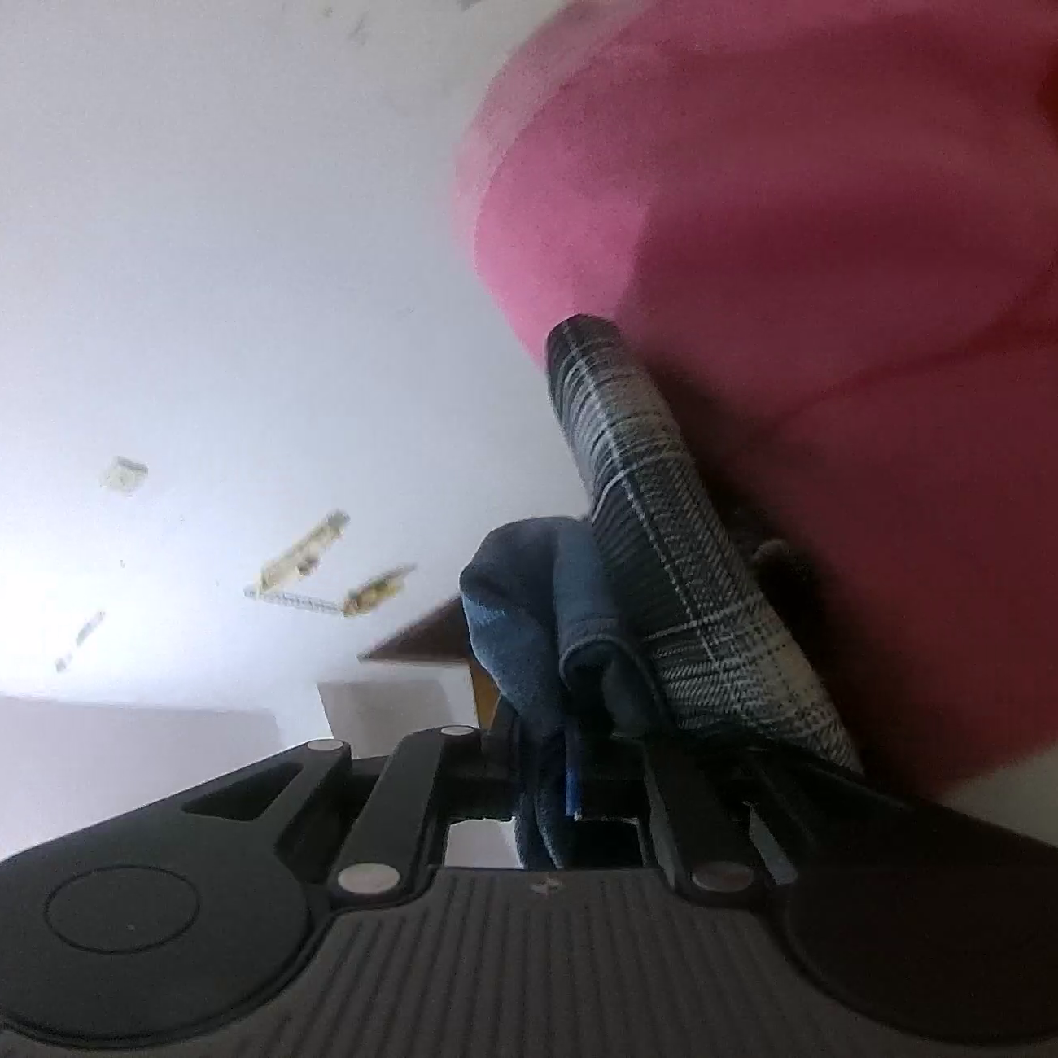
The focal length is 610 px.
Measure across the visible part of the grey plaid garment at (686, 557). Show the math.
Actual size ≈ 2.4 cm
Edges: (616, 597), (727, 535)
Size in pixels = √((727 − 616)² + (597 − 535)²) = 127 px
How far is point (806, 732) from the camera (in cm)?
8.6
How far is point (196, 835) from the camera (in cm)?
5.5
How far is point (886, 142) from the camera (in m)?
0.079
